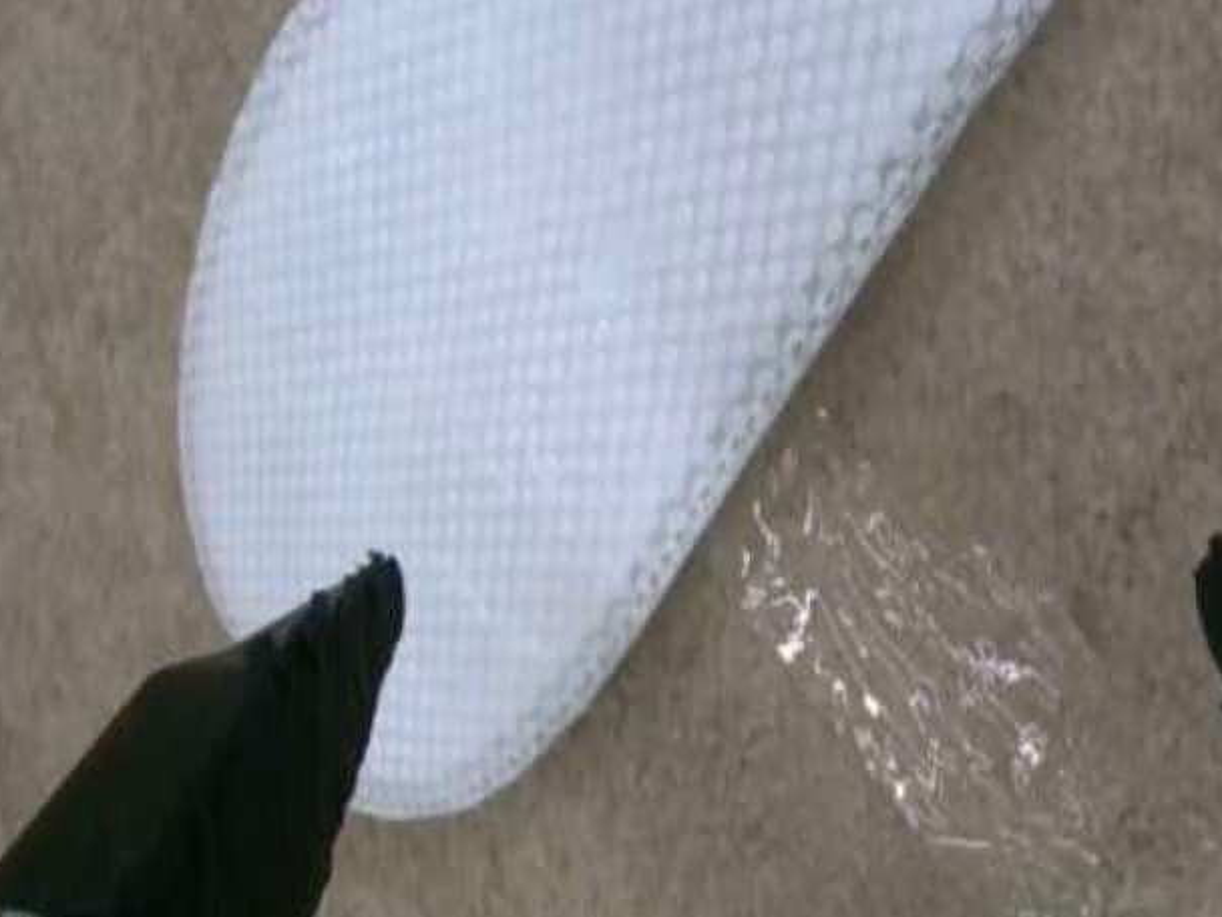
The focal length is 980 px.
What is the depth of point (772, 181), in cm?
16.0
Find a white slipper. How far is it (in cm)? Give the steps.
Location: (605, 254)
Opposite edges: (283, 23), (805, 374)
Size in the image = √((805 - 283)² + (374 - 23)²) = 629 px
True size ≈ 12.1 cm
Depth = focal length · true size / size in the image = 980 · 12.1 / 629 = 18.9 cm
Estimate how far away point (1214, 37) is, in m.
0.137
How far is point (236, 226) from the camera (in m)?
0.206
